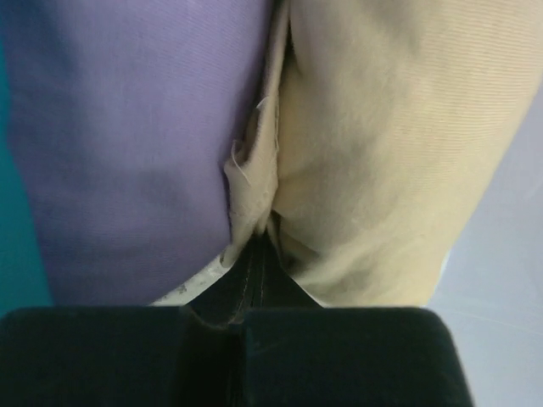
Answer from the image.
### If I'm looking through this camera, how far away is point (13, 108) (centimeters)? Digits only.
8.9

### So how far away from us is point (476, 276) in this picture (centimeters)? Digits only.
15.7

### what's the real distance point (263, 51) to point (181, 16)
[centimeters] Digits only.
2.8

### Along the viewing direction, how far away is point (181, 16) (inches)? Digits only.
3.3

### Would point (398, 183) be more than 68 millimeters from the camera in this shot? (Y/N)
Y.

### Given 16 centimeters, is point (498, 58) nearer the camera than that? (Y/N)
Y.

